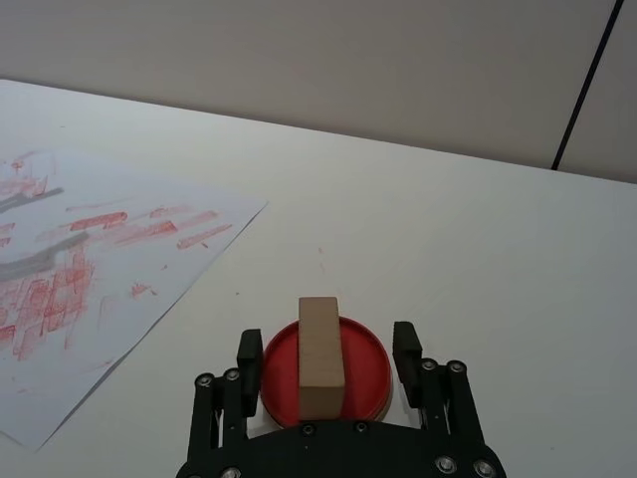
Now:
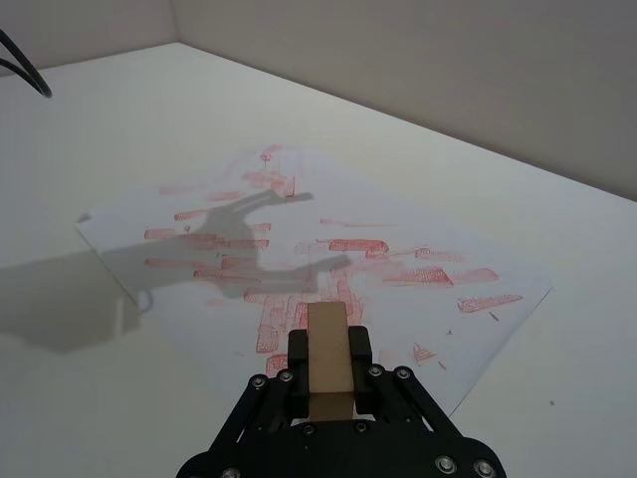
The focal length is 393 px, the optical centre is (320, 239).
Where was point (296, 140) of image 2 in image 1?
[53, 143]
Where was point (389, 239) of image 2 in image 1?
[129, 209]
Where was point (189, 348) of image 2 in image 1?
out of view
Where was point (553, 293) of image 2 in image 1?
[258, 215]
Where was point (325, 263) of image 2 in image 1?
[65, 242]
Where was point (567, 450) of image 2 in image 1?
[239, 321]
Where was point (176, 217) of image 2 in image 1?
out of view
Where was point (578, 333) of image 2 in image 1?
[270, 239]
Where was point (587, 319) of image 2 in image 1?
[279, 227]
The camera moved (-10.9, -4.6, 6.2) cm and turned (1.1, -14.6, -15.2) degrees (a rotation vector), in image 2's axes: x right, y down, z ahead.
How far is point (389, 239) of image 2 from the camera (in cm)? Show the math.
In image 1: (129, 209)
Lens distortion: small
Without the rotation = (129, 209) rotated by (-1.1, 14.6, 15.2) degrees = (253, 186)
Disparity in x = 253 - 389 = -136 px
Pixels from centre = 253 - 320 = -67 px
Depth = (focal length * move right - pixels from centre * move ahead) / disparity = (393 * (-10.9) - (-67) * 6.2) / (-136) = (-4283.7 - (-415.4)) / (-136) = -3868.3 / (-136) = 28.4 cm
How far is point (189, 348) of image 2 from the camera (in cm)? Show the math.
In image 1: out of view, so can't triangulate
Estimated depth ≈ 21.1 cm
